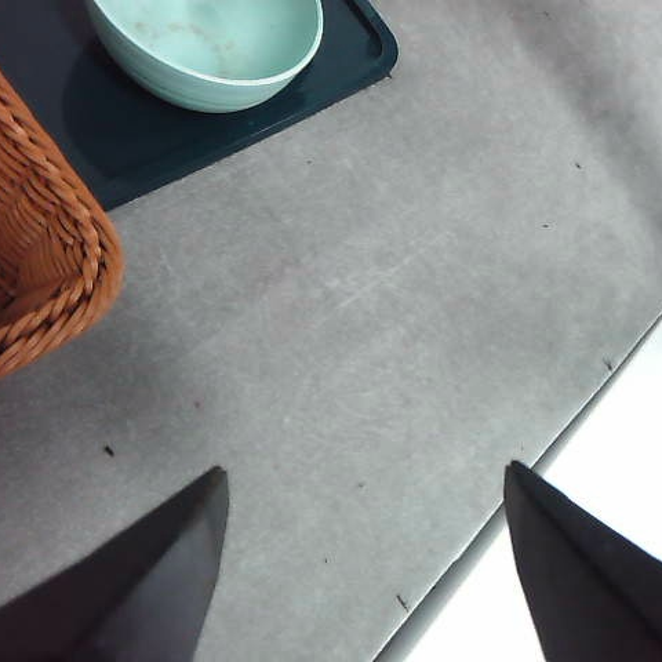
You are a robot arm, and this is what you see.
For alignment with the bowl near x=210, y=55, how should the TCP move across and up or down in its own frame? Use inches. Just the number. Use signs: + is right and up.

[-3.7, 3.7]

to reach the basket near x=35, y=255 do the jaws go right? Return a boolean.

false

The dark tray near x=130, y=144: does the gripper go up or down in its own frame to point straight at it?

up

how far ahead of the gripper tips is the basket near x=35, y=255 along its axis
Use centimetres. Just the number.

14.5

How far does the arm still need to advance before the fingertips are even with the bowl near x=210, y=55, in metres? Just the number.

0.293

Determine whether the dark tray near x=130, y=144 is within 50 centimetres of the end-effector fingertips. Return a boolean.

true

